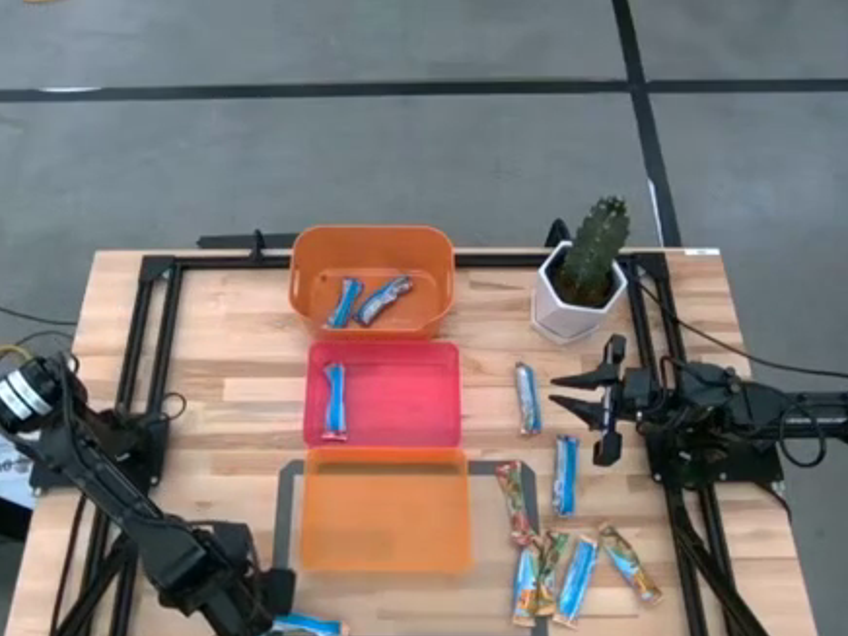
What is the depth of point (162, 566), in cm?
68.9
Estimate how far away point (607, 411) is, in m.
0.879
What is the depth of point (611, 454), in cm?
83.2
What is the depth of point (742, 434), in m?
0.843
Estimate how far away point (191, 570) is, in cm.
70.2
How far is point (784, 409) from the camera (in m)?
0.849
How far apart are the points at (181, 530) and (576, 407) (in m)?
0.541
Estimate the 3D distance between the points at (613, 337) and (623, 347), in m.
0.019
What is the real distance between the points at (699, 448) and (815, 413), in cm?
15.5
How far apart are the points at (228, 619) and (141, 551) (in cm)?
13.0
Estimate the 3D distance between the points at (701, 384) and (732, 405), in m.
0.102
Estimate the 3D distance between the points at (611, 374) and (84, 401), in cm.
68.0
